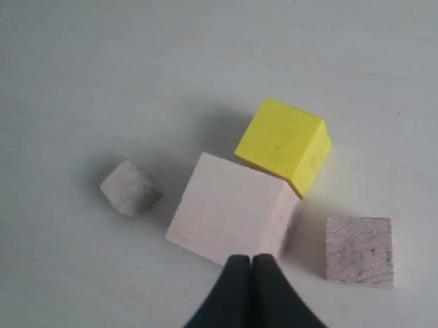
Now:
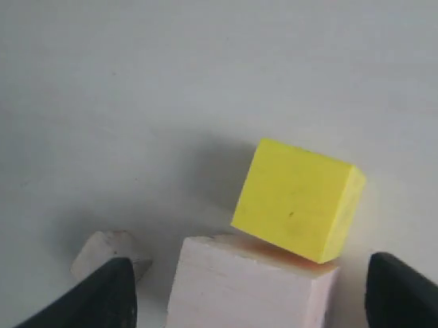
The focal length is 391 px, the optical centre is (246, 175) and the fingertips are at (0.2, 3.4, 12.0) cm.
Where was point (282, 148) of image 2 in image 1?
[278, 104]
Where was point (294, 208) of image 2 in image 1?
[280, 144]
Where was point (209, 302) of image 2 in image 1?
[213, 192]
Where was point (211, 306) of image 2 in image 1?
[214, 195]
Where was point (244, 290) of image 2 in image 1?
[238, 185]
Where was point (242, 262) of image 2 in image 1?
[240, 168]
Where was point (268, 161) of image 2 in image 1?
[267, 112]
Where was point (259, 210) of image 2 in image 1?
[255, 144]
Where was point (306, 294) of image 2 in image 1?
[279, 189]
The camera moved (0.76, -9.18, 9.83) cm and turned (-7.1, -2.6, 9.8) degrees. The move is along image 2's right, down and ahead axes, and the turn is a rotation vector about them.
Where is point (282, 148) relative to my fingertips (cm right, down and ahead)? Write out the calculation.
In image 1: (278, 104)
Lens distortion: small
Without the rotation = (278, 104) rotated by (7.1, 2.6, -9.8) degrees = (280, 46)
Disparity in y = 46 − 148 = -102 px
Pixels from centre = 46 − 175 = -129 px
Depth = (focal length × move down − pixels from centre × move ahead) / disparity = (391 × (-9.18) − (-129) × 9.83) / (-102) = (-3589.38 − (-1268.07)) / (-102) = -2321.31 / (-102) = 22.8 cm
Right of the camera = (x − centre x) × depth / focal length = (282 − 246) × 22.8 / 391 = 2.1 cm
Down from the camera = (y − centre y) × depth / focal length = (148 − 175) × 22.8 / 391 = -1.6 cm
Offset = (right, down, depth) − fingertips = (2.1, -1.6, 22.8) − (0.2, 3.4, 12.0) = (1.9, -5.0, 10.8) cm
Is that point where the fingertips would close? no
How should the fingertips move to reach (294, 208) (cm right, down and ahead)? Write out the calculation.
In image 1: (280, 144)
Lens distortion: small
Without the rotation = (280, 144) rotated by (7.1, 2.6, -9.8) degrees = (289, 87)
Disparity in y = 87 − 208 = -121 px
Pixels from centre = 87 − 175 = -88 px
Depth = (focal length × move down − pixels from centre × move ahead) / disparity = (391 × (-9.18) − (-88) × 9.83) / (-121) = (-3589.38 − (-865.04)) / (-121) = -2724.34 / (-121) = 22.5 cm
Right of the camera = (x − centre x) × depth / focal length = (294 − 246) × 22.5 / 391 = 2.8 cm
Down from the camera = (y − centre y) × depth / focal length = (208 − 175) × 22.5 / 391 = 1.9 cm
Offset = (right, down, depth) − fingertips = (2.8, 1.9, 22.5) − (0.2, 3.4, 12.0) = (2.6, -1.5, 10.5) cm
Is that point where the fingertips would close? no
